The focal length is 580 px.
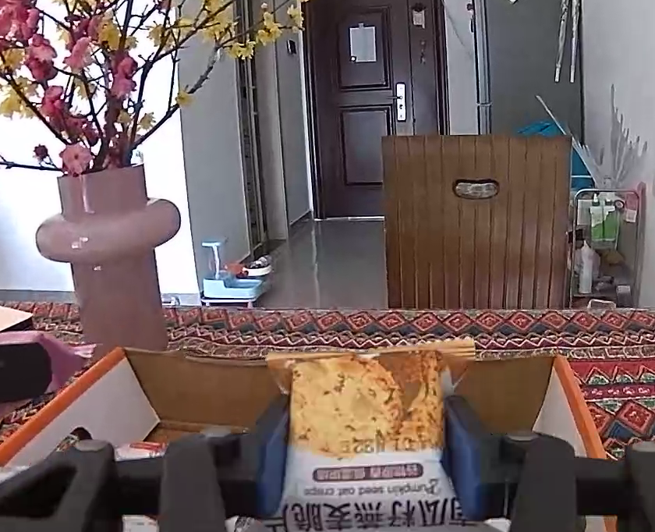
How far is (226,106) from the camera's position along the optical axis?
3.265m

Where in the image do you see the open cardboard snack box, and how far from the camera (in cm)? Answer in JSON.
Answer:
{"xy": [570, 396], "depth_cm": 30.9}

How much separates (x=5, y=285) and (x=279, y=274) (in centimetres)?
169.5

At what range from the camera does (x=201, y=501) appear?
73 mm

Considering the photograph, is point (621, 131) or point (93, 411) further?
point (621, 131)

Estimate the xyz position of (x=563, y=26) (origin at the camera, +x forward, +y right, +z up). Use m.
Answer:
(2.611, 1.185, 1.230)

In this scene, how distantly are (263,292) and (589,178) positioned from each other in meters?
1.860

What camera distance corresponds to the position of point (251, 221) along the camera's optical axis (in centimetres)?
362.8

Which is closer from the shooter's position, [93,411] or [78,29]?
[93,411]

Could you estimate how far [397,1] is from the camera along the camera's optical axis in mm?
4310

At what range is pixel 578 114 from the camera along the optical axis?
2725mm

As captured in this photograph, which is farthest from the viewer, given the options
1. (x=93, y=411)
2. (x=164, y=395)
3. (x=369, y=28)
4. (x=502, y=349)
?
(x=369, y=28)

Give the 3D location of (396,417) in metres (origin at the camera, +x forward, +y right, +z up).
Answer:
(0.127, 0.015, -0.034)

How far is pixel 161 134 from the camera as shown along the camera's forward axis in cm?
276.0

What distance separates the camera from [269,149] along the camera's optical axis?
3.855 m

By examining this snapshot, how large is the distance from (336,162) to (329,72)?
2.482ft

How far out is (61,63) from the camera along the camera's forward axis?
431 mm

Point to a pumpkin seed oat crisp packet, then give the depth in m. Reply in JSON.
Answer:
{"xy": [363, 430], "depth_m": 0.125}

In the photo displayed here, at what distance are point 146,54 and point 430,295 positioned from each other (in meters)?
0.871
